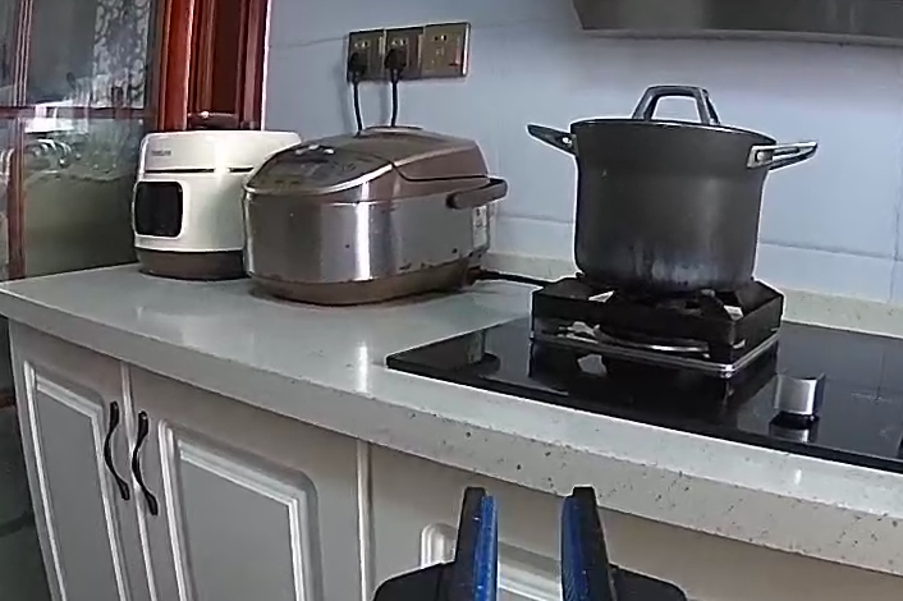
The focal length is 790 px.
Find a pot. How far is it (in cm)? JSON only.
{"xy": [665, 188], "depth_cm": 70.9}
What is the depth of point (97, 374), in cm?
88.3
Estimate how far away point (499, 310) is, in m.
0.95
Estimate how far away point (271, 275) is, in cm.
96.6
